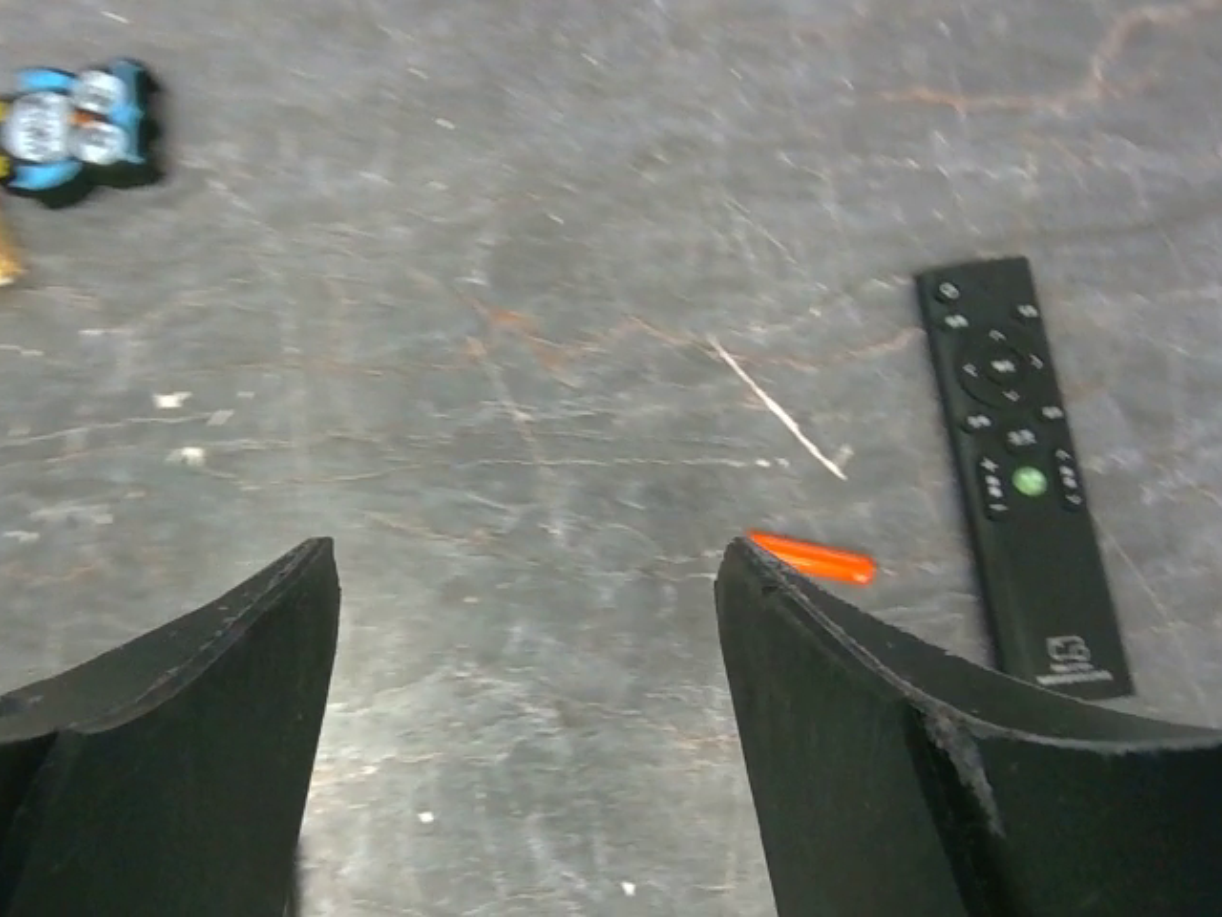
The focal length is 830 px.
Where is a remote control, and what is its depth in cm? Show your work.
Location: (1037, 558)
Opposite edges: (964, 498), (1079, 470)
Size in the image = √((1079 - 964)² + (498 - 470)²) = 118 px
Real size ≈ 3.7 cm
Depth = focal length · real size / size in the image = 830 · 3.7 / 118 = 26.0 cm
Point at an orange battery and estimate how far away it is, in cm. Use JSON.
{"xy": [846, 562], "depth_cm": 27.7}
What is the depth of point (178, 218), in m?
0.336
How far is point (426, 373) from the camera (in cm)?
31.3
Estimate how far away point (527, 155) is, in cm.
32.5
